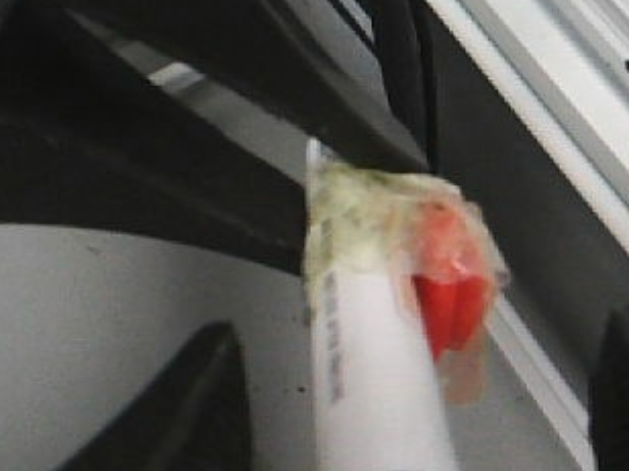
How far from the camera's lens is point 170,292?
1.297m

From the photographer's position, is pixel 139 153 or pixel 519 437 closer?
pixel 139 153

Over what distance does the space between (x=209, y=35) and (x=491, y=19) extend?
0.199 m

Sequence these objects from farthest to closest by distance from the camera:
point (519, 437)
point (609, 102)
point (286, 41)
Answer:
point (519, 437), point (609, 102), point (286, 41)

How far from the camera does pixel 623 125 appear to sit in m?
0.287

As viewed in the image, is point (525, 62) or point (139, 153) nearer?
point (139, 153)

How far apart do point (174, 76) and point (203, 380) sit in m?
0.073

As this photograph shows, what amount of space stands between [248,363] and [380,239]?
3.670 ft

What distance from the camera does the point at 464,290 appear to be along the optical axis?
129mm

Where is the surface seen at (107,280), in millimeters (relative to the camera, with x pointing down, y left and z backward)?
(54, 259, -1317)

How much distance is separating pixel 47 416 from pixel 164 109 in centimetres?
115.5

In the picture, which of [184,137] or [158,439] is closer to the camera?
[158,439]

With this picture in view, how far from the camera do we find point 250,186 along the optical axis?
167 millimetres

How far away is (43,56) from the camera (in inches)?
5.74

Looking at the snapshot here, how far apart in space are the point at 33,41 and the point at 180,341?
114.0 centimetres

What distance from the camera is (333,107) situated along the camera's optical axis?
15.6cm

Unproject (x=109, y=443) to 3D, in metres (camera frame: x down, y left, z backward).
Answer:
(0.017, 0.017, -0.090)

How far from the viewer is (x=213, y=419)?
0.098m

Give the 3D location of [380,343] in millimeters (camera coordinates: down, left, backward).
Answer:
(12, -8, -115)

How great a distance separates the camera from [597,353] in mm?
568

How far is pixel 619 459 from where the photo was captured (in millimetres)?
102

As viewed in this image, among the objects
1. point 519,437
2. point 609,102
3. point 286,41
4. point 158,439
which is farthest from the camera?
point 519,437

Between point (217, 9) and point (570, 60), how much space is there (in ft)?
0.604
